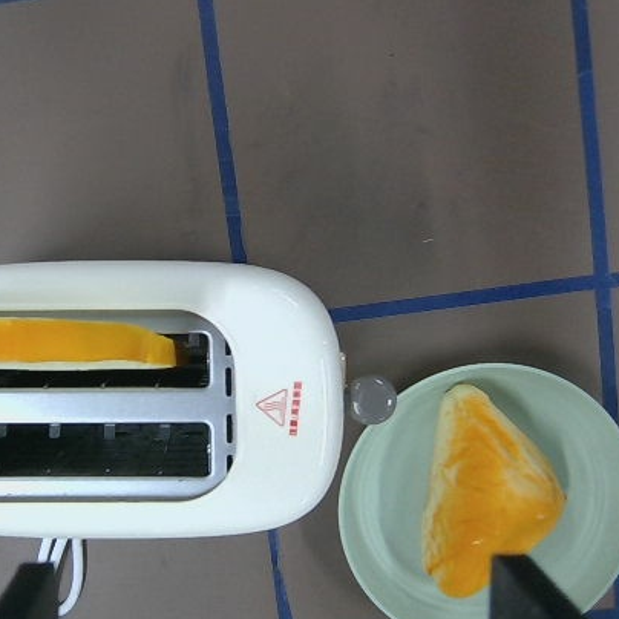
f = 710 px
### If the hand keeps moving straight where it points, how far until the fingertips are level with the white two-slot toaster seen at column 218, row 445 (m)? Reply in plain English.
Close to 0.165 m.

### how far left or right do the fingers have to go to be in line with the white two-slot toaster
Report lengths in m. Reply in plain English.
Around 0.012 m left.

